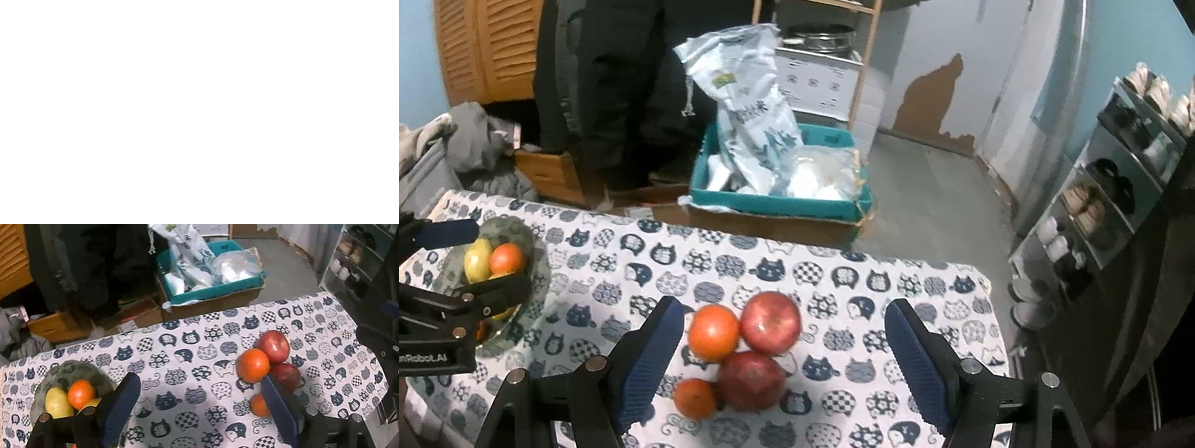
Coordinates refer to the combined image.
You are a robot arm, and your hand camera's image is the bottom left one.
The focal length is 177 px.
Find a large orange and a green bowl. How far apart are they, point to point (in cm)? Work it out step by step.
Large orange: pixel (252, 365), depth ≈ 30.1 cm
Green bowl: pixel (66, 371), depth ≈ 31.8 cm
Gap in the image plane ≈ 41.0 cm
Depth gap = 31.8 - 30.1 = 1.7 cm
Distance = √(gap in the image plane² + depth gap²) = √(41.0² + 1.7²) = 41.0 cm
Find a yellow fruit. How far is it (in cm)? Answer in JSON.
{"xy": [57, 403], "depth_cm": 23.1}
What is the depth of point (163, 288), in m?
0.57
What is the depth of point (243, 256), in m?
0.56
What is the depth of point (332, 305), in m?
0.45
